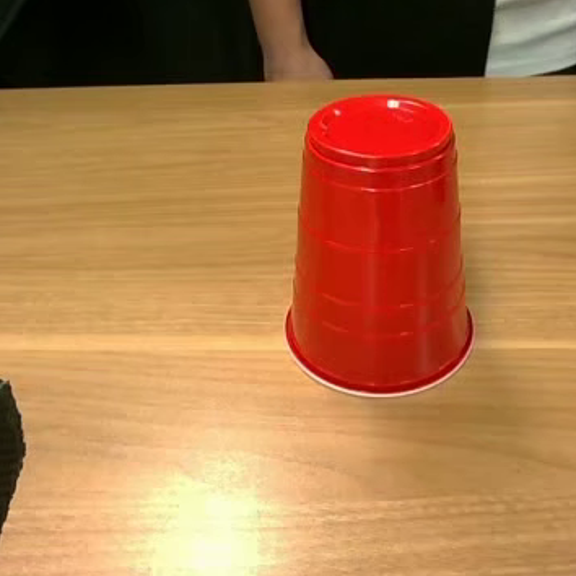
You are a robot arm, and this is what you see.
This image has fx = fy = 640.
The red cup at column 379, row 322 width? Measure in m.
0.070 metres
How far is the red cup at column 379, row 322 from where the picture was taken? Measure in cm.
27.5 centimetres
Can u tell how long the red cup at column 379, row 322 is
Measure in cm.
13.5 centimetres
